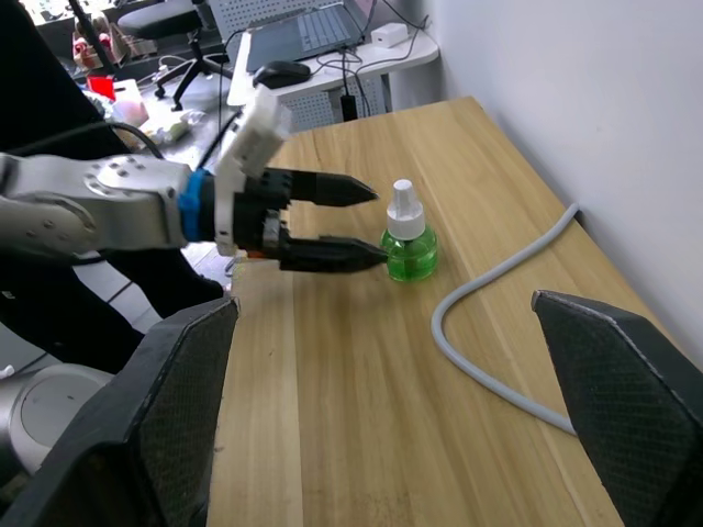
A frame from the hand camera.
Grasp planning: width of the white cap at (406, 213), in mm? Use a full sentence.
The true width of the white cap at (406, 213) is 25 mm.
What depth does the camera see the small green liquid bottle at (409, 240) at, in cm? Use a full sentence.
Looking through the camera, the small green liquid bottle at (409, 240) is about 31.4 cm away.
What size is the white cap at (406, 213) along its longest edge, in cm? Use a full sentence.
Judging from the image, the white cap at (406, 213) is about 4.3 cm long.
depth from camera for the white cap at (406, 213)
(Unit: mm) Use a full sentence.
In this image, the depth of the white cap at (406, 213) is roughly 305 mm.
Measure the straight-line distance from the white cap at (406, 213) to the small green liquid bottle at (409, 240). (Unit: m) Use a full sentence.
The distance separating the white cap at (406, 213) and the small green liquid bottle at (409, 240) is roughly 0.021 m.
